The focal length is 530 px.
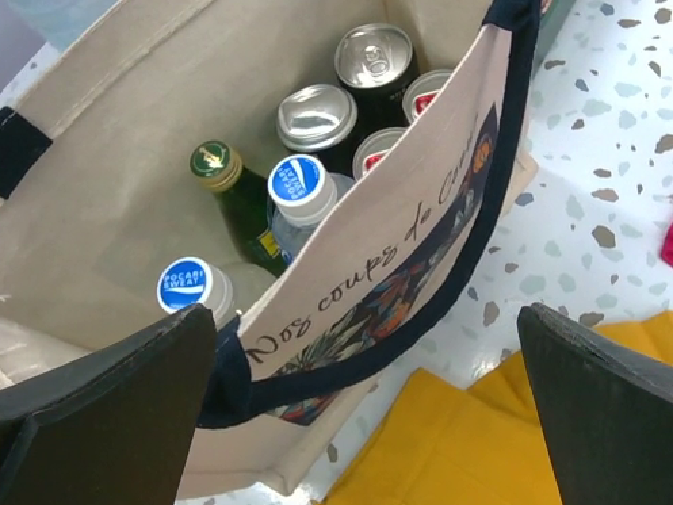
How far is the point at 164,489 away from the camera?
0.12m

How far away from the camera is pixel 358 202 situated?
0.21 metres

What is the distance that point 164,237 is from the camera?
34.6cm

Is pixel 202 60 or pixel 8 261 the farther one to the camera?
pixel 202 60

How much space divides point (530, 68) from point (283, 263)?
20.8cm

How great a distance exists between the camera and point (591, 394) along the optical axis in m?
0.10

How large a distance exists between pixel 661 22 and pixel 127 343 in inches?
21.58

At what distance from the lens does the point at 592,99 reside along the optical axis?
461 millimetres

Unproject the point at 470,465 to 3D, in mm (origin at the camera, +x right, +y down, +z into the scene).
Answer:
(86, 136, 334)

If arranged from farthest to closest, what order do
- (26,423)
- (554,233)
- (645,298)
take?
(554,233), (645,298), (26,423)

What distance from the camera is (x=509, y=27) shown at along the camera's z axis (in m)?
0.21

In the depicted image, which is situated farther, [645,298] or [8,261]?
[645,298]

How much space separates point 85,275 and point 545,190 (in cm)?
35.2

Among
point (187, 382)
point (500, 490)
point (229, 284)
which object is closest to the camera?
point (187, 382)

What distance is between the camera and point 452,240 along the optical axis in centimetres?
32.6

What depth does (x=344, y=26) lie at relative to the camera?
36.1cm

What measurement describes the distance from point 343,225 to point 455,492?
211 millimetres

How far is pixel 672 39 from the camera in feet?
1.51

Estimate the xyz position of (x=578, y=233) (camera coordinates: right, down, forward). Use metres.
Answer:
(0.197, -0.015, 0.421)

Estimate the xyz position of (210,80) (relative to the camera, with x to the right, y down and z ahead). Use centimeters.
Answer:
(-7.2, -9.9, 31.1)

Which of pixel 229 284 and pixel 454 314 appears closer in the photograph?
pixel 229 284

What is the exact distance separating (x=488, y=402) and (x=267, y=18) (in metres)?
0.29
